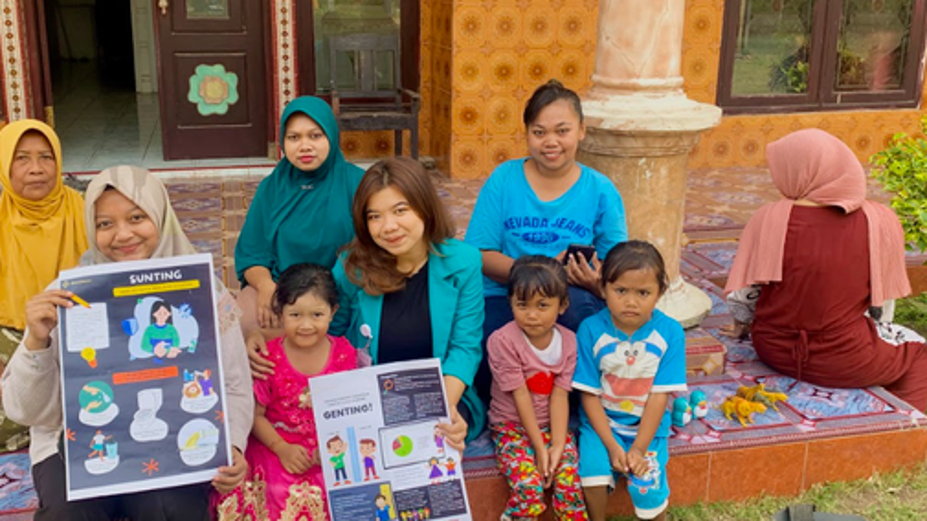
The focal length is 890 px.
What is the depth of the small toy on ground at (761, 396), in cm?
326.4
